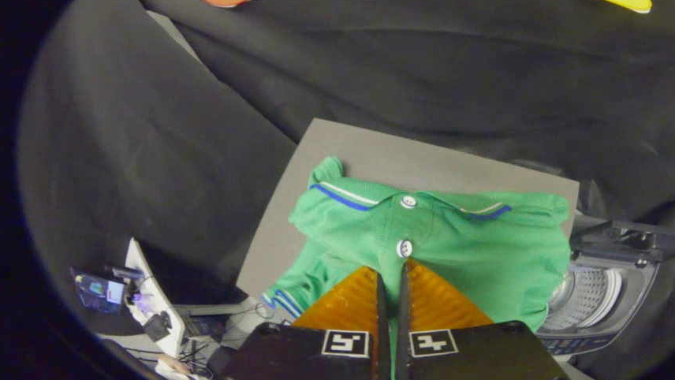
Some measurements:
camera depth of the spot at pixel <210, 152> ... 87.6 centimeters
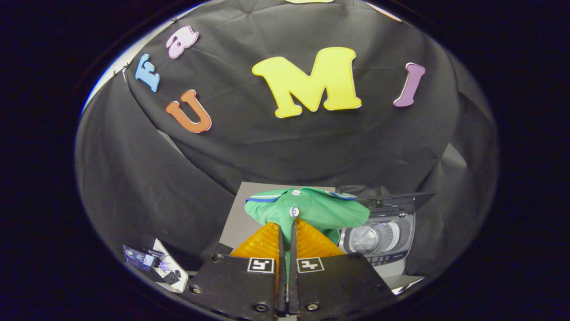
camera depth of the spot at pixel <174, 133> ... 70.3 centimeters
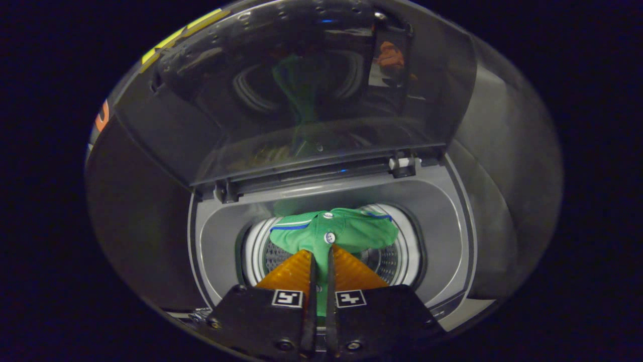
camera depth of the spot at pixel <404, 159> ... 15.6 centimeters
